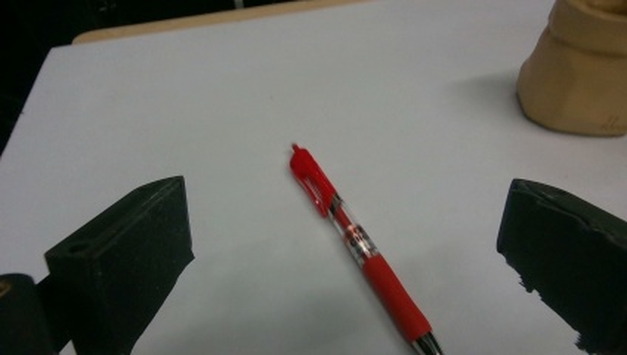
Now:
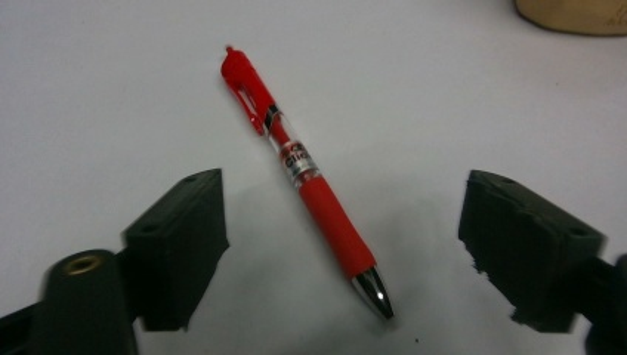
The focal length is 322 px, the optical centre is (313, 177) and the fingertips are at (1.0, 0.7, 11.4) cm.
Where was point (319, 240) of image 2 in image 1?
[380, 309]
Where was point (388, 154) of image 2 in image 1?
[432, 236]
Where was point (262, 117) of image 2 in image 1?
[327, 203]
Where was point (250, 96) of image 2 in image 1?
[315, 185]
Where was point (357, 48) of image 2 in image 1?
[397, 145]
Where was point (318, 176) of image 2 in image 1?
[377, 254]
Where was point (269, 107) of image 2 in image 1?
[334, 194]
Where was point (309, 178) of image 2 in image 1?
[370, 255]
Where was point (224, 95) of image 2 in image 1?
[291, 184]
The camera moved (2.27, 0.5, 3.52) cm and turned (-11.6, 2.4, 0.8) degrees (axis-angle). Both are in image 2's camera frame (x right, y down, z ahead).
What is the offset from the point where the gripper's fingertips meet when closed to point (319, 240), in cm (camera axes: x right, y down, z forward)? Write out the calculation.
In image 1: (380, 309)
Lens distortion: small
Without the rotation = (380, 309) rotated by (11.6, -2.4, -0.8) degrees = (364, 236)
Shift in x = 364 − 319 = 45 px
Pixels from centre = 364 − 313 = 51 px
Depth = (focal length × move right − pixels from centre × move ahead) / shift = (322 × 2.27 − 51 × 3.52) / 45 = (730.94 − 179.52) / 45 = 551.42 / 45 = 12.3 cm
Right of the camera = (x − centre x) × depth / focal length = (319 − 313) × 12.3 / 322 = 0.2 cm
Down from the camera = (y − centre y) × depth / focal length = (240 − 177) × 12.3 / 322 = 2.4 cm
Offset = (right, down, depth) − fingertips = (0.2, 2.4, 12.3) − (1.0, 0.7, 11.4) = (-0.8, 1.7, 0.9) cm
Would the fingertips close on that exact spot? no
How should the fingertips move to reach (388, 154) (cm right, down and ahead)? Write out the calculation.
In image 1: (432, 236)
Lens distortion: small
Without the rotation = (432, 236) rotated by (11.6, -2.4, -0.8) degrees = (415, 168)
Shift in x = 415 − 388 = 27 px
Pixels from centre = 415 − 313 = 102 px
Depth = (focal length × move right − pixels from centre × move ahead) / shift = (322 × 2.27 − 102 × 3.52) / 27 = (730.94 − 359.04) / 27 = 371.9 / 27 = 13.8 cm
Right of the camera = (x − centre x) × depth / focal length = (388 − 313) × 13.8 / 322 = 3.2 cm
Down from the camera = (y − centre y) × depth / focal length = (154 − 177) × 13.8 / 322 = -1.0 cm
Offset = (right, down, depth) − fingertips = (3.2, -1.0, 13.8) − (1.0, 0.7, 11.4) = (2.2, -1.7, 2.4) cm
Would the fingertips close on that exact spot? no
